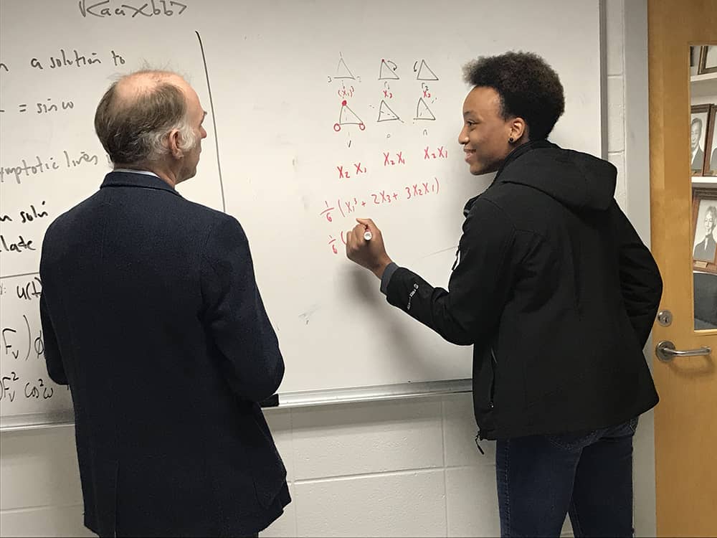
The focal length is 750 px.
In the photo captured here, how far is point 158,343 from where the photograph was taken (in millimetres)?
1329

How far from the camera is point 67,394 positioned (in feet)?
6.07

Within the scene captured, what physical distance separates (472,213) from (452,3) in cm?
63

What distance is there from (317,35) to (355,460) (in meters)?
1.10

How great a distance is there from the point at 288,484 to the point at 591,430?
31.6 inches

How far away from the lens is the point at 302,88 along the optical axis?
1.86m

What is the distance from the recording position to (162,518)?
4.61 feet

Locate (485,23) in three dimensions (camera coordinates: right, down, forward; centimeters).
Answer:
(32, -62, 191)

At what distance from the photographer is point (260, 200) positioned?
187 centimetres

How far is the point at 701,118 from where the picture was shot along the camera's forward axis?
205 cm

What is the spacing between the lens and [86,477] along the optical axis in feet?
4.87

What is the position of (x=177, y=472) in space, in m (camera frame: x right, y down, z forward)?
(-0.34, 0.38, 1.39)

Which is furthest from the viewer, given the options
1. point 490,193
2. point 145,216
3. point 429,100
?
point 429,100

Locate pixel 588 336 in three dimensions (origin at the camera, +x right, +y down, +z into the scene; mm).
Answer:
(491, 143, 1604)

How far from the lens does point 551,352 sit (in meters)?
1.59

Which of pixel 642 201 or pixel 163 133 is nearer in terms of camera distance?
pixel 163 133

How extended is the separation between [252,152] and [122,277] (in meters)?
0.64

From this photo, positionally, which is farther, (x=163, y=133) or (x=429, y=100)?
(x=429, y=100)

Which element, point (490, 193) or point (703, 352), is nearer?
point (490, 193)

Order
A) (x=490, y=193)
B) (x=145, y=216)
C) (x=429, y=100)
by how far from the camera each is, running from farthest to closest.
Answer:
1. (x=429, y=100)
2. (x=490, y=193)
3. (x=145, y=216)

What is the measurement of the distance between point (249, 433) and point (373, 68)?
959 millimetres

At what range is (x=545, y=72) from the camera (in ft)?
5.71

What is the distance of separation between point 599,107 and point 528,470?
0.96m
